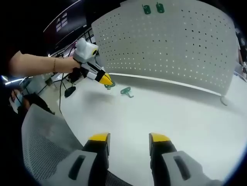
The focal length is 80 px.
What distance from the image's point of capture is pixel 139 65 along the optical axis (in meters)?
0.361

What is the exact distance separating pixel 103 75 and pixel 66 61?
0.499 feet

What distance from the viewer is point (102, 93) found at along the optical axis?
35.8cm

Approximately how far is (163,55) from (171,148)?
30.7cm

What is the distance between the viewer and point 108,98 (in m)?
0.316

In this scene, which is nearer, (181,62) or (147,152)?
(147,152)

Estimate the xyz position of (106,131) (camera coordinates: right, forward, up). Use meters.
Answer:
(-0.059, 0.206, -0.100)

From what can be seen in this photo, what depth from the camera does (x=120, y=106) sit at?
27.1 centimetres

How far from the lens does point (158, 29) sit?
0.675 ft

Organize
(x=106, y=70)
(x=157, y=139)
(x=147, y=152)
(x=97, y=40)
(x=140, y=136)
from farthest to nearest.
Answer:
(x=106, y=70) → (x=97, y=40) → (x=140, y=136) → (x=147, y=152) → (x=157, y=139)

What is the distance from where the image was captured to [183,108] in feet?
0.691

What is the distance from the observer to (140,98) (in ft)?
0.930

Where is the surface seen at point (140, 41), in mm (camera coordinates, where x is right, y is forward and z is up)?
(48, 279, 217)

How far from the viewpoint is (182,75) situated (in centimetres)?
26.8

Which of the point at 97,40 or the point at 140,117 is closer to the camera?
the point at 140,117

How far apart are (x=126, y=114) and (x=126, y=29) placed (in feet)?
1.104

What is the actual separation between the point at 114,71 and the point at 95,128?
1.161 feet
